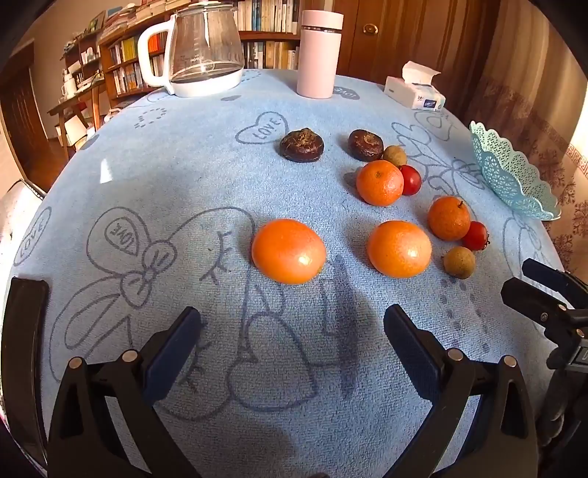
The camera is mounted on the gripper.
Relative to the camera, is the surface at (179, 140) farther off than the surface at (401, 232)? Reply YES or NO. YES
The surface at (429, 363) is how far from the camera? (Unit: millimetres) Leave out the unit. 60
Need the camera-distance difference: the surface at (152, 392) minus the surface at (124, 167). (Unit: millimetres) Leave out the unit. -133
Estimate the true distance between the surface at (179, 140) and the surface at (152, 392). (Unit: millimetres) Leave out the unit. 248
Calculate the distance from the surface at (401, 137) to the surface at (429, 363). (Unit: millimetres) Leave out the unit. 297
